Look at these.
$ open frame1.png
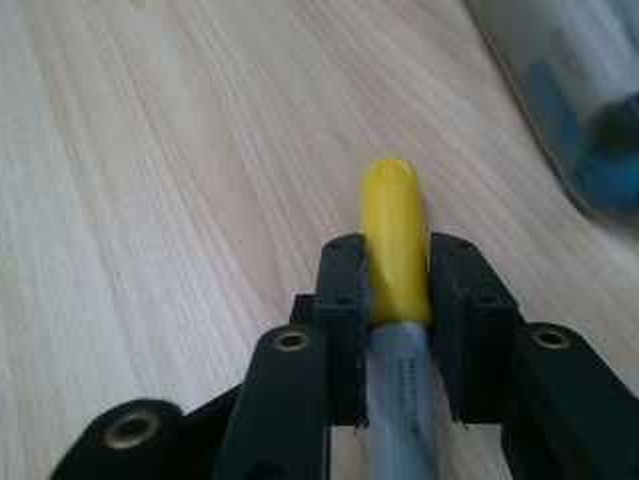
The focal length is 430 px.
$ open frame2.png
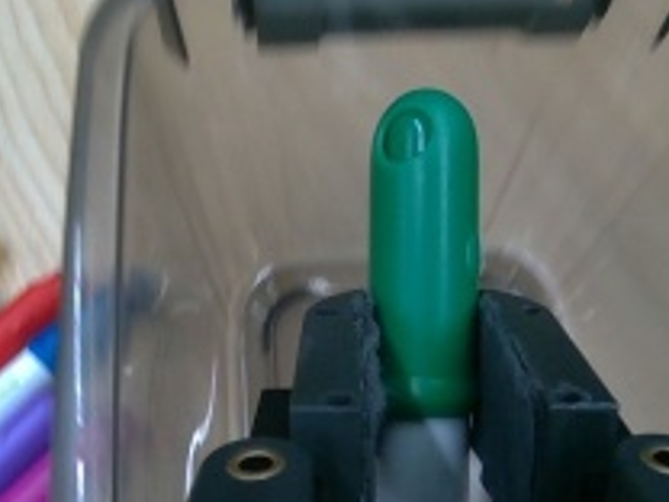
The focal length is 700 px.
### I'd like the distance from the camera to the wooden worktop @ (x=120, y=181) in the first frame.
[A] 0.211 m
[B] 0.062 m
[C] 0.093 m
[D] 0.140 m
[D] 0.140 m

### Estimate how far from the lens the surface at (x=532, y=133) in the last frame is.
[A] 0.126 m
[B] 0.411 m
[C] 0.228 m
[C] 0.228 m

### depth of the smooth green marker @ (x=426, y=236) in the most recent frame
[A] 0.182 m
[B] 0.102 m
[B] 0.102 m

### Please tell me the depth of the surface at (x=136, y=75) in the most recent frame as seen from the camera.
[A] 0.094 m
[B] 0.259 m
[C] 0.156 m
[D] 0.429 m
[C] 0.156 m

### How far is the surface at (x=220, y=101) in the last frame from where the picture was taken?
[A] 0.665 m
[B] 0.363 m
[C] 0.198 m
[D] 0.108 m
[C] 0.198 m

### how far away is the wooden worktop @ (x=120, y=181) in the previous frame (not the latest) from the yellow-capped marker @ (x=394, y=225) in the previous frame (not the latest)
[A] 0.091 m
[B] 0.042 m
[A] 0.091 m

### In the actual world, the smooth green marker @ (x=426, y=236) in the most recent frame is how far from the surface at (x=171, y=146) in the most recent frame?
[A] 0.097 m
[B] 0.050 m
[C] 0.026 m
[A] 0.097 m

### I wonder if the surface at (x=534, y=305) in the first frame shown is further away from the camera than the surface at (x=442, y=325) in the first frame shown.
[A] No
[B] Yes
[B] Yes

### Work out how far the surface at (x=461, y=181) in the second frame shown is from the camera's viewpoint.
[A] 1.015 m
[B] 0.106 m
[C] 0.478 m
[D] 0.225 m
[B] 0.106 m

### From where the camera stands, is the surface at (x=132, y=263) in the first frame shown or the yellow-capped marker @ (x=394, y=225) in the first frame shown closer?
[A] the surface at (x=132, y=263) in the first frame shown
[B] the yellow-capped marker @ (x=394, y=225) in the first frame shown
[B] the yellow-capped marker @ (x=394, y=225) in the first frame shown

